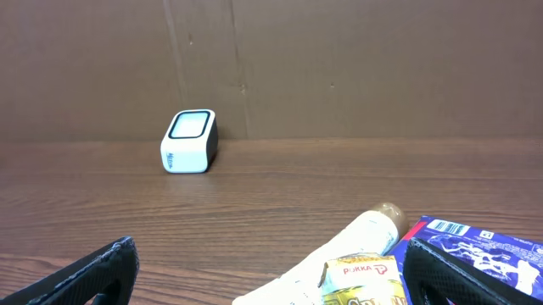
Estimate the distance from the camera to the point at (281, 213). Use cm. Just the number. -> 39.9
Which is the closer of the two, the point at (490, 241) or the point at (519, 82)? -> point at (490, 241)
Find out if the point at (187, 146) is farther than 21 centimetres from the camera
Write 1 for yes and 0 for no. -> 1
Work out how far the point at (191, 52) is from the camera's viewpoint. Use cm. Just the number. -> 59.7
